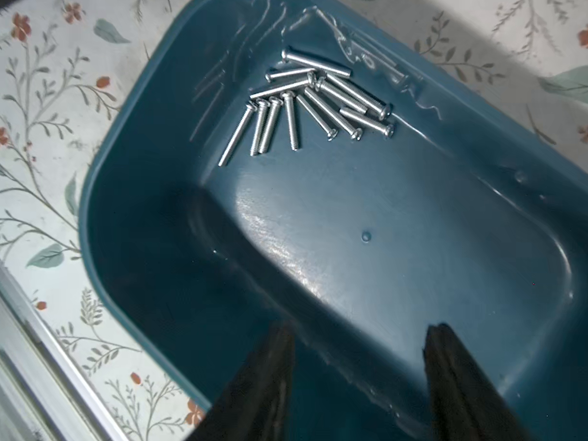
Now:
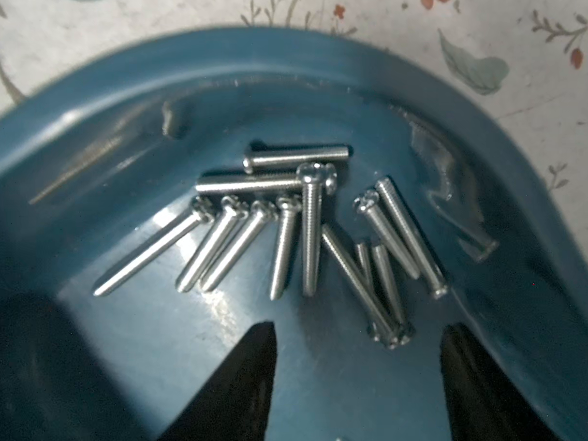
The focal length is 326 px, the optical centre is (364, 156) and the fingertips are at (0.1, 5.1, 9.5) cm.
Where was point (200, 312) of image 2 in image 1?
[265, 166]
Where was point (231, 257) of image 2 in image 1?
[270, 131]
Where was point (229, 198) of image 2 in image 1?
[263, 98]
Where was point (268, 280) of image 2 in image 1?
[288, 140]
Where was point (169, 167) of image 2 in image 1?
[234, 95]
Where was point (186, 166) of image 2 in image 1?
[241, 90]
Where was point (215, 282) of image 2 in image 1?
[267, 146]
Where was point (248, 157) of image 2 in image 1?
[268, 76]
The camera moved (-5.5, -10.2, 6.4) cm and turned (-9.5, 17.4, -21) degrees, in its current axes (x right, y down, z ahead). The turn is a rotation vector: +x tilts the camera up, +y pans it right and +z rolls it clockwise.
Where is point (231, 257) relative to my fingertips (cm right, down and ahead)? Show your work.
Match in image 1: (270, 131)
Lens distortion: small
Corrected for the turn = (270, 131) rotated by (9.5, -17.4, 21) degrees = (175, 9)
Parallax in y = 9 − 257 = -248 px
Pixels from centre = 9 − 156 = -147 px
Depth = (focal length × move down − pixels from centre × move ahead) ÷ parallax = (326 × (-10.2) − (-147) × 6.4) ÷ (-248) = (-3325.2 − (-940.8)) ÷ (-248) = -2384.4 ÷ (-248) = 9.6 cm
Right of the camera ≈ -3.9 cm
Down from the camera ≈ 2.8 cm
Offset = (right, down, depth) − fingertips = (-3.9, 2.8, 9.6) − (0.1, 5.1, 9.5) = (-4.0, -2.3, 0.1) cm
If I closed now, would that point be between the fingertips? no
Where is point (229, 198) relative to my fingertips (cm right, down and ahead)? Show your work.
Match in image 1: (263, 98)
Lens distortion: small
Corrected for the turn = (263, 98) rotated by (9.5, -17.4, 21) degrees = (178, -33)
Parallax in y = -33 − 198 = -231 px
Pixels from centre = -33 − 156 = -189 px
Depth = (focal length × move down − pixels from centre × move ahead) ÷ parallax = (326 × (-10.2) − (-189) × 6.4) ÷ (-231) = (-3325.2 − (-1209.6)) ÷ (-231) = -2115.6 ÷ (-231) = 9.2 cm
Right of the camera = (x − centre x) × depth ÷ focal length = (229 − 364) × 9.2 ÷ 326 = -3.8 cm
Down from the camera = (y − centre y) × depth ÷ focal length = (198 − 156) × 9.2 ÷ 326 = 1.2 cm
Offset = (right, down, depth) − fingertips = (-3.8, 1.2, 9.2) − (0.1, 5.1, 9.5) = (-3.9, -3.9, -0.3) cm
If I closed now, would that point be between the fingertips? no
